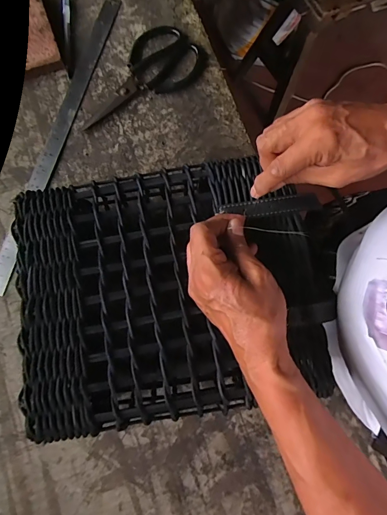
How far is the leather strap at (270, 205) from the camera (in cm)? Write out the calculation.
Edges: (219, 212), (318, 200)
Physical span ≈ 10.0 cm
Span in the image = √((318 − 219)² + (212 − 200)²) = 100 px
Focal length ≈ 340 px
Depth = focal length × physical span ÷ span in the image = 340 × 10.0 ÷ 100 = 34.0 cm
